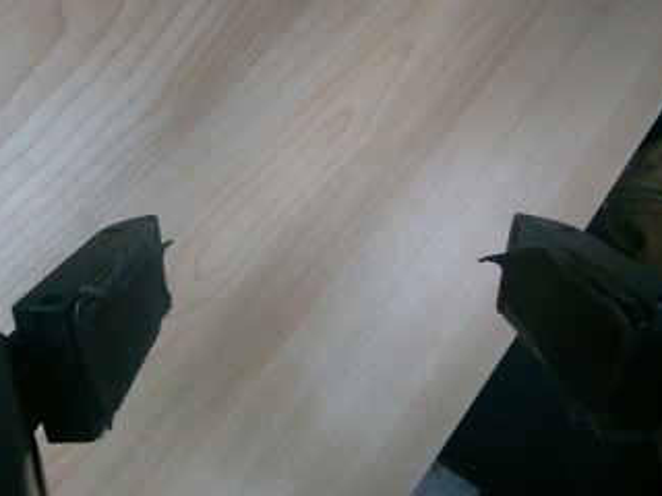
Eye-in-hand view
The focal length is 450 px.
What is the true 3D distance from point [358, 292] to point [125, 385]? ~13.2 cm.
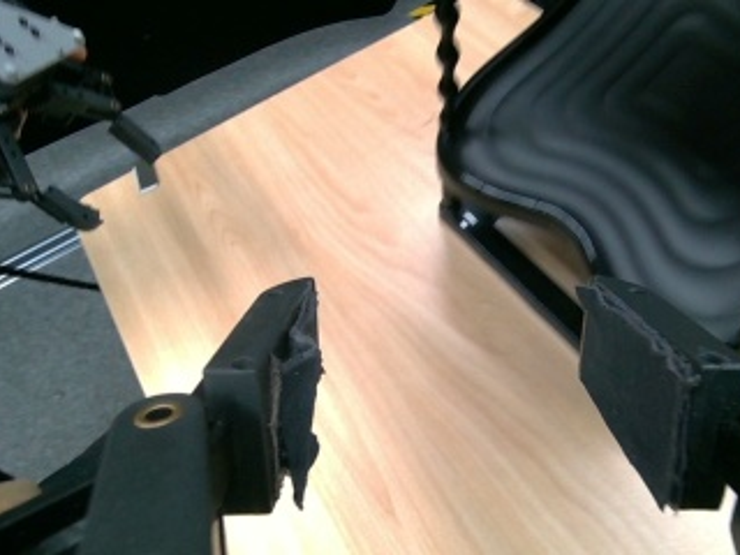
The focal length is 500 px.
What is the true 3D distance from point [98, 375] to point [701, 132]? ~128.2 cm.
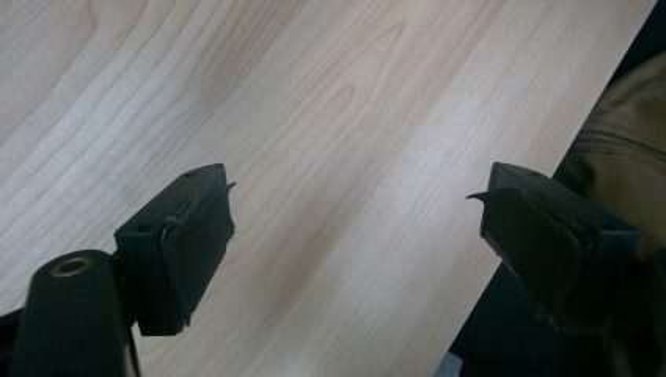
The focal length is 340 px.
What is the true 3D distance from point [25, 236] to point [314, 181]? ~13.9 cm.
